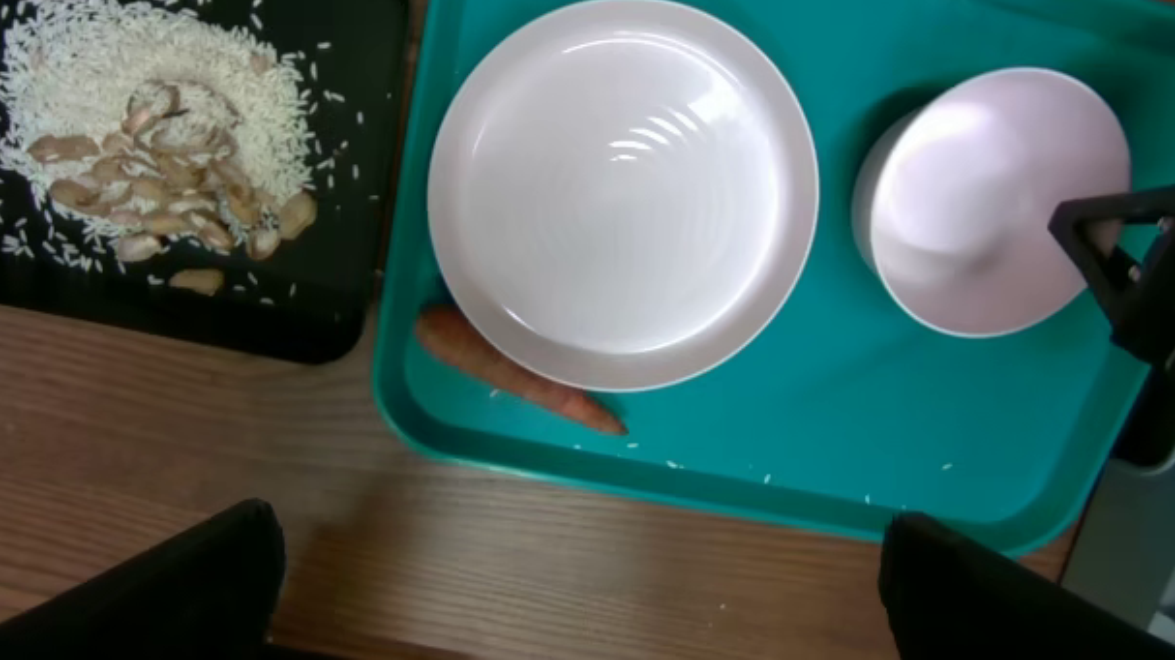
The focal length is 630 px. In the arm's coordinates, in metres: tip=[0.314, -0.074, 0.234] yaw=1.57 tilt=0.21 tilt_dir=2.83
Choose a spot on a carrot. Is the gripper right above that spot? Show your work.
Carrot: pixel (451, 339)
Spot straight below the gripper: (553, 261)
Gap right in the picture ~ -0.050 m
Gap up in the picture ~ -0.036 m
Picture right, in the arm's axes = (cos(yaw), sin(yaw)) = (cos(1.57), sin(1.57)) = (0.001, 1.000)
Picture up, in the arm's axes = (-sin(yaw), cos(yaw)) = (-1.000, 0.001)
Move = gap right * picture right + gap up * picture up = -0.050 * (0.001, 1.000) + (-0.036) * (-1.000, 0.001) = (0.036, -0.050) m
Target = tip + move = (0.314, -0.074) + (0.036, -0.050) = (0.350, -0.124) m
Length of the move = sqrt(0.036**2 + (-0.050)**2) = 0.062 m
Lined up (within 0.02 m)? 0.062 >= 0.02, so no
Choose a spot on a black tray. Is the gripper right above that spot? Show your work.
Black tray: pixel (339, 4)
Spot straight below the gripper: (553, 261)
Gap right in the picture ~ -0.097 m
Gap up in the picture ~ 0.120 m
Picture right, in the arm's axes = (cos(yaw), sin(yaw)) = (cos(1.57), sin(1.57)) = (0.001, 1.000)
Picture up, in the arm's axes = (-sin(yaw), cos(yaw)) = (-1.000, 0.001)
Move = gap right * picture right + gap up * picture up = -0.097 * (0.001, 1.000) + 0.120 * (-1.000, 0.001) = (-0.120, -0.097) m
Target = tip + move = (0.314, -0.074) + (-0.120, -0.097) = (0.194, -0.171) m
Length of the move = sqrt((-0.120)**2 + (-0.097)**2) = 0.154 m
Lined up (within 0.02 m)? 0.154 >= 0.02, so no
